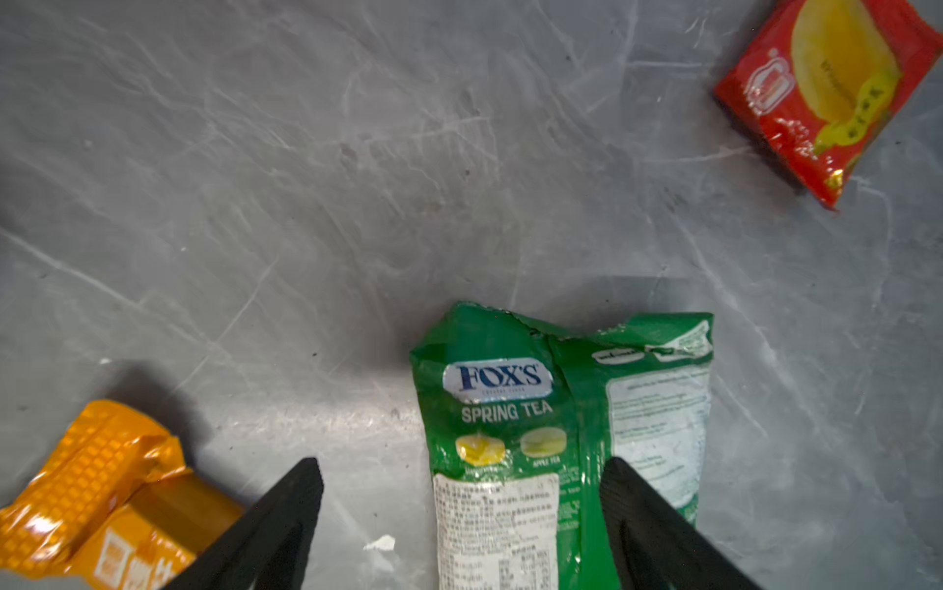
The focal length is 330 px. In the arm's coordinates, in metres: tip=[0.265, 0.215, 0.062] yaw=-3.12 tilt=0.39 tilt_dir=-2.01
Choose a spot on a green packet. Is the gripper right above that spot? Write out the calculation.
Green packet: pixel (538, 400)
Going straight down, the gripper lands at: (454, 442)
Gap right in the picture ≈ 0.031 m
Gap up in the picture ≈ 0.011 m
Picture right, in the arm's axes = (cos(yaw), sin(yaw)) = (cos(-3.12), sin(-3.12)) = (-1.000, -0.022)
Picture up, in the arm's axes = (-sin(yaw), cos(yaw)) = (0.022, -1.000)
Move = gap right · picture right + gap up · picture up = 0.031 · (-1.000, -0.022) + 0.011 · (0.022, -1.000) = (-0.031, -0.012) m
Target = tip + move = (0.265, 0.215) + (-0.031, -0.012) = (0.234, 0.203) m
Length of the move = √((-0.031)² + (-0.012)²) = 0.033 m
Lined up (within 0.02 m)? 0.033 ≥ 0.02, so no
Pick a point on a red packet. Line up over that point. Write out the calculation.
Red packet: pixel (833, 66)
Going straight down, the gripper lands at: (454, 442)
Gap right in the picture ≈ 0.173 m
Gap up in the picture ≈ 0.136 m
Picture right, in the arm's axes = (cos(yaw), sin(yaw)) = (cos(-3.12), sin(-3.12)) = (-1.000, -0.022)
Picture up, in the arm's axes = (-sin(yaw), cos(yaw)) = (0.022, -1.000)
Move = gap right · picture right + gap up · picture up = 0.173 · (-1.000, -0.022) + 0.136 · (0.022, -1.000) = (-0.170, -0.140) m
Target = tip + move = (0.265, 0.215) + (-0.170, -0.140) = (0.095, 0.075) m
Length of the move = √((-0.170)² + (-0.140)²) = 0.220 m
Lined up to begin with (within 0.02 m)? 0.220 ≥ 0.02, so no
